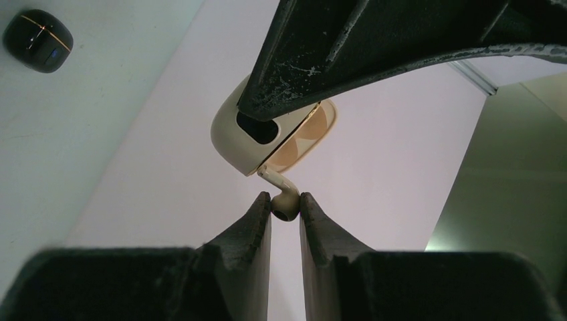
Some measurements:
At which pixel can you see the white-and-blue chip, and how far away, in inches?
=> I don't see any white-and-blue chip in this image.
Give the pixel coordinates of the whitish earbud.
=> (283, 199)
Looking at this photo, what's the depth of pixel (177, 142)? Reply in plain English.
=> Pixel (177, 142) sits about 27.7 inches away.
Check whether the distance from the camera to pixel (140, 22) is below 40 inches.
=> Yep.
